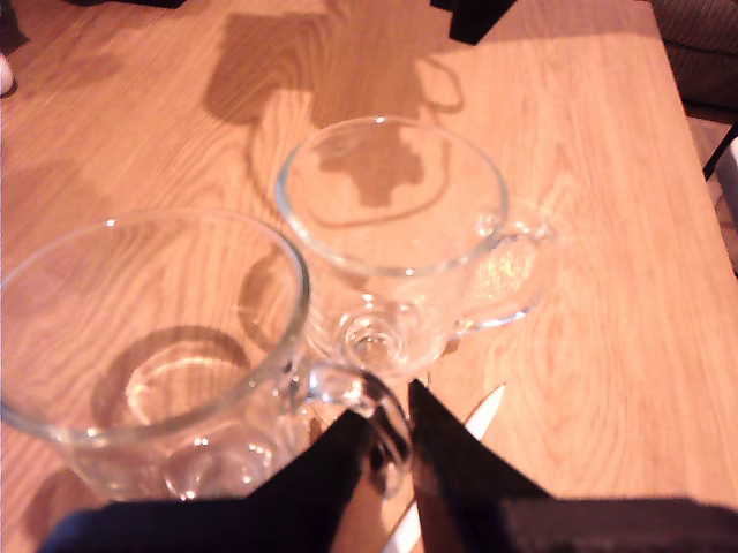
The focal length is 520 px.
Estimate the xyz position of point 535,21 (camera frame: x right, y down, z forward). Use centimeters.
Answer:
(13.1, -22.7, 44.7)

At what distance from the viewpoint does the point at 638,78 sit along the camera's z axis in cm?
40.3

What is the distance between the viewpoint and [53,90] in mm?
338

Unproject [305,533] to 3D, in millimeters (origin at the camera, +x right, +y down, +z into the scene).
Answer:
(-9, 29, 61)

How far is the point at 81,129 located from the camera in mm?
316

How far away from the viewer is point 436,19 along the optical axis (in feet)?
1.429

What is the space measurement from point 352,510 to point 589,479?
0.507 ft

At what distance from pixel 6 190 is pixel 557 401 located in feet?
0.991

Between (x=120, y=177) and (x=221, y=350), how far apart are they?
199mm

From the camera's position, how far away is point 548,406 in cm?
22.7

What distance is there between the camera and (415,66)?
38.8cm

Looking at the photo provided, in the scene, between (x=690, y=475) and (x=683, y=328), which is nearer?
(x=690, y=475)

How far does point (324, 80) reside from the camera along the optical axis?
368mm

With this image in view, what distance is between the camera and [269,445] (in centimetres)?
12.9

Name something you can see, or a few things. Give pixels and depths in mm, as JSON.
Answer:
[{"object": "handle", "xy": [371, 403], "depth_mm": 116}]

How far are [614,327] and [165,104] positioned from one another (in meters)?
0.300

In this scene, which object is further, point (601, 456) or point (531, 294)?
point (531, 294)

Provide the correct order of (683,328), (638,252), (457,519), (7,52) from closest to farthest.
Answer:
(457,519)
(683,328)
(638,252)
(7,52)
